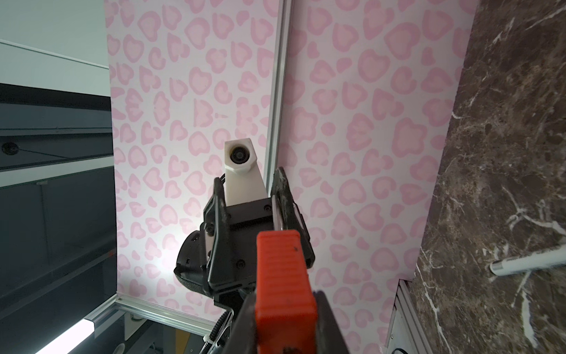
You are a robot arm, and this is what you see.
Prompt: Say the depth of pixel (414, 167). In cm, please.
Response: about 57.7 centimetres

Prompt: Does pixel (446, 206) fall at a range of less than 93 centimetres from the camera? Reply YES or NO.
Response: YES

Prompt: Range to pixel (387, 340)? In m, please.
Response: about 0.671 metres

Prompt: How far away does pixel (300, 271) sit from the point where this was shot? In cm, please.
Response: about 8.9 centimetres

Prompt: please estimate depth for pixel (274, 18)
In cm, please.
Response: about 58.1 centimetres

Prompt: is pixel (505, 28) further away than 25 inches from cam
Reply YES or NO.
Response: NO

